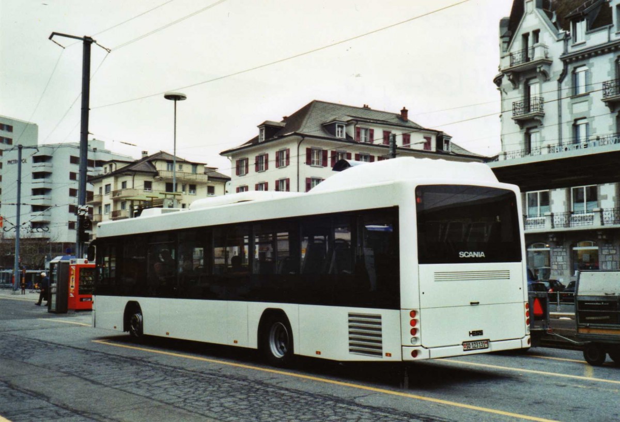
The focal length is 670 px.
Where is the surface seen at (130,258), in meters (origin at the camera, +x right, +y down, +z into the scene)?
(-4.15, 1.10, 15.57)

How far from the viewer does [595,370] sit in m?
10.7

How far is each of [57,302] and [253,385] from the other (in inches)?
804

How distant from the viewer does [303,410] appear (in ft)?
24.7

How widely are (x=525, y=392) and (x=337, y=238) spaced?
333 cm

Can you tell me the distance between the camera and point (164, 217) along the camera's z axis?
14570mm

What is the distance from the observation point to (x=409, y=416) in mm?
7121

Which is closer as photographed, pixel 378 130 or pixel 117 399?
pixel 117 399

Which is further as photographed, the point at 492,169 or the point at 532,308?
the point at 492,169

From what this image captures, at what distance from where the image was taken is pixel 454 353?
9.04 meters

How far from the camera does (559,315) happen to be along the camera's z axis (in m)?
22.6

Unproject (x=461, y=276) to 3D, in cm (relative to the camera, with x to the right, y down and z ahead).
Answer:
(209, 91, 930)

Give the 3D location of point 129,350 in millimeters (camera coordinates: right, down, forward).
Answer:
(-3761, 2905, 13977)

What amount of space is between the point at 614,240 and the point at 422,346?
36547mm

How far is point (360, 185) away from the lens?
393 inches

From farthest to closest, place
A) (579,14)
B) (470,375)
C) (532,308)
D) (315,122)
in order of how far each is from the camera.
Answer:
(315,122), (579,14), (532,308), (470,375)

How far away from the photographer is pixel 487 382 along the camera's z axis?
9578mm

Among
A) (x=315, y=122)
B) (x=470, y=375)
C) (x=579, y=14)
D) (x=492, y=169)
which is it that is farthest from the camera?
(x=315, y=122)

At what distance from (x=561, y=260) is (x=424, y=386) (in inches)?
1476

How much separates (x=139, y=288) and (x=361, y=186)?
7.52 meters

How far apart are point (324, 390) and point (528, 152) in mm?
40506

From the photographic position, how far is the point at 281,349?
36.9 ft

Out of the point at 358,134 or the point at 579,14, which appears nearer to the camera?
the point at 579,14
